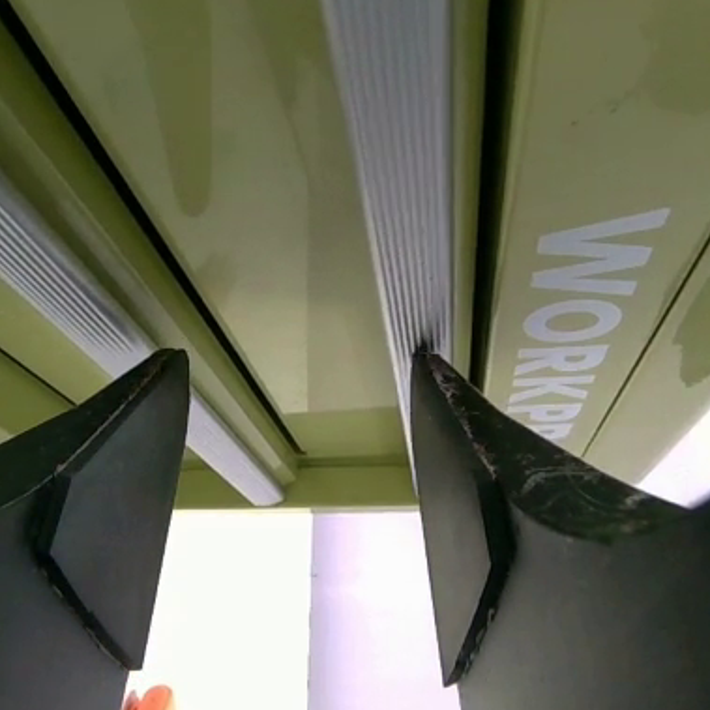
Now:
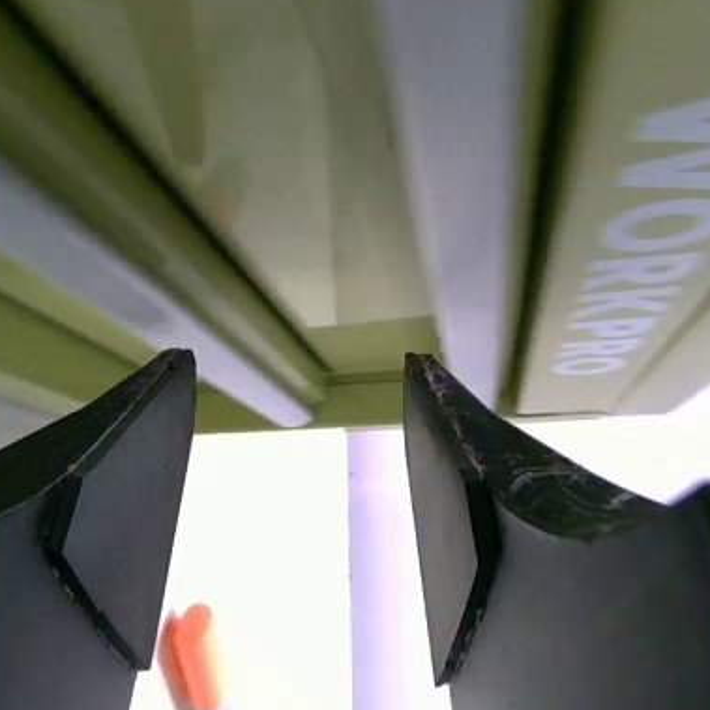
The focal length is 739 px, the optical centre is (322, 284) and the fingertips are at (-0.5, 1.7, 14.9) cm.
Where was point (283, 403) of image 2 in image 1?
[256, 478]
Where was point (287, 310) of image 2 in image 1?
[263, 389]
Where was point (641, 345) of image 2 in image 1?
[574, 431]
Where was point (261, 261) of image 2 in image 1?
[242, 341]
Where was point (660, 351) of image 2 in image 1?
[594, 436]
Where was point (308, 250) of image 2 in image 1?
[285, 326]
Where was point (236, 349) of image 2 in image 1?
[214, 413]
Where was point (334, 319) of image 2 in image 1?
[306, 405]
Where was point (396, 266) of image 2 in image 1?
[363, 355]
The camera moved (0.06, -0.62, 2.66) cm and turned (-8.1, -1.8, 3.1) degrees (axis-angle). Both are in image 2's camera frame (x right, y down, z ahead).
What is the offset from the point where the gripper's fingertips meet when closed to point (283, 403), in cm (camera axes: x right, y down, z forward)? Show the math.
In image 1: (256, 478)
Lens distortion: small
Without the rotation = (256, 478) rotated by (8.1, 1.8, -3.1) degrees = (288, 372)
Shift in y = 372 - 403 = -31 px
Pixels from centre = 372 - 284 = 88 px
Depth = (focal length × move down - pixels from centre × move ahead) / shift = (739 × (-0.62) - 88 × 2.66) / (-31) = (-458.18 - 234.08) / (-31) = -692.26 / (-31) = 22.3 cm
Right of the camera = (x - centre x) × depth / focal length = (283 - 322) × 22.3 / 739 = -1.2 cm
Down from the camera = (y - centre y) × depth / focal length = (403 - 284) × 22.3 / 739 = 3.6 cm
Offset = (right, down, depth) - fingertips = (-1.2, 3.6, 22.3) - (-0.5, 1.7, 14.9) = (-0.7, 1.9, 7.4) cm
Between the fingers? no
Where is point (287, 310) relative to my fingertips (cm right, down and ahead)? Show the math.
In image 1: (263, 389)
Lens distortion: small
Without the rotation = (263, 389) rotated by (8.1, 1.8, -3.1) degrees = (290, 286)
Shift in y = 286 - 310 = -24 px
Pixels from centre = 286 - 284 = 2 px
Depth = (focal length × move down - pixels from centre × move ahead) / shift = (739 × (-0.62) - 2 × 2.66) / (-24) = (-458.18 - 5.32) / (-24) = -463.5 / (-24) = 19.3 cm
Right of the camera = (x - centre x) × depth / focal length = (287 - 322) × 19.3 / 739 = -0.9 cm
Down from the camera = (y - centre y) × depth / focal length = (310 - 284) × 19.3 / 739 = 0.7 cm
Offset = (right, down, depth) - fingertips = (-0.9, 0.7, 19.3) - (-0.5, 1.7, 14.9) = (-0.4, -1.0, 4.4) cm
Between the fingers? no
